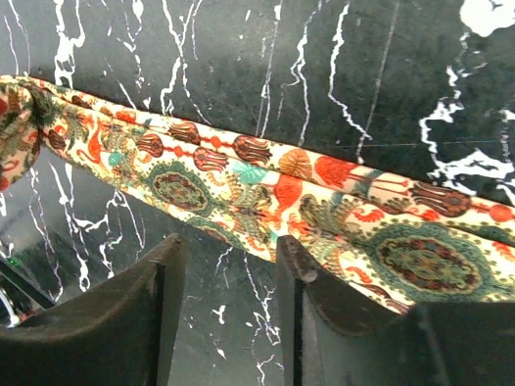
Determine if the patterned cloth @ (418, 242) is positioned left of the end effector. no
